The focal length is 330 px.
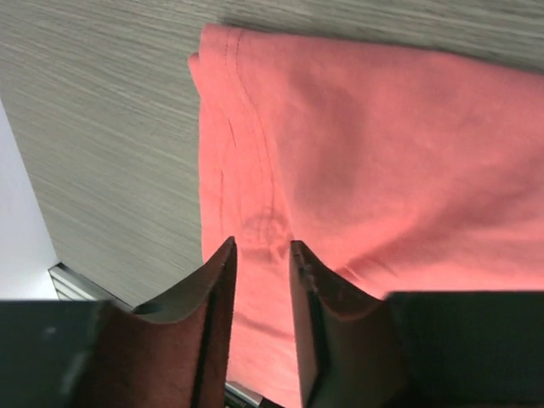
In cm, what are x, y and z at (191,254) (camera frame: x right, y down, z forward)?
(-6.9, 4.2, 28.4)

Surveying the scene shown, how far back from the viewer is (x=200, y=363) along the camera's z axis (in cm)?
6.8

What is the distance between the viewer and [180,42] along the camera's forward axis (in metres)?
0.187

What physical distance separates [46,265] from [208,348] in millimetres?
491

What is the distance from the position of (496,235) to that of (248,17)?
15.3 cm

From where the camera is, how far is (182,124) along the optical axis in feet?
0.711

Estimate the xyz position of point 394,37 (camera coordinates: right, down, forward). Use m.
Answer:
(0.051, -0.070, 0.138)

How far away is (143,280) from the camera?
35.0 centimetres

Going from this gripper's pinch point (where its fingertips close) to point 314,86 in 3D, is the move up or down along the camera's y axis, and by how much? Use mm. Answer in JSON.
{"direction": "up", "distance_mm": 71}

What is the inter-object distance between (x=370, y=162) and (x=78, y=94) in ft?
0.740

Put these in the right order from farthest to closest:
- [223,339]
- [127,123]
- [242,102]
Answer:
[127,123]
[242,102]
[223,339]

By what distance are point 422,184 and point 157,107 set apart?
169 millimetres

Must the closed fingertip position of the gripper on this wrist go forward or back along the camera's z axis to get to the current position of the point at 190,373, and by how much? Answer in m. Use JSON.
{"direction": "back", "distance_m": 0.088}

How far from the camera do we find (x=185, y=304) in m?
0.077

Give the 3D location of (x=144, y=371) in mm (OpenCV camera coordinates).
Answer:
(-18, 24, 47)

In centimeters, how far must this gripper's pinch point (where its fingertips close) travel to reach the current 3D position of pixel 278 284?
10.6

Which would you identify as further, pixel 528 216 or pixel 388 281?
pixel 388 281

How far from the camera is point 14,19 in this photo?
0.243 meters

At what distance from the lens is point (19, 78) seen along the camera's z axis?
10.88 inches

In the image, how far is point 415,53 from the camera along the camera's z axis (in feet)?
0.430

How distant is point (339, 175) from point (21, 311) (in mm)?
140

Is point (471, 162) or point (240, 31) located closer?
point (471, 162)

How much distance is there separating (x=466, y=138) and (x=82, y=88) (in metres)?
0.253

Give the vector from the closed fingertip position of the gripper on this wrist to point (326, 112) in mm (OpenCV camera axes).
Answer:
(27, -60, -1)

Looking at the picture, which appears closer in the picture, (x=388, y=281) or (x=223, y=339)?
(x=223, y=339)

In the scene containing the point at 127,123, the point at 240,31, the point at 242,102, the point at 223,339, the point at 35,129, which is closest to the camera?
the point at 223,339

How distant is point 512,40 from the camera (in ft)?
0.395
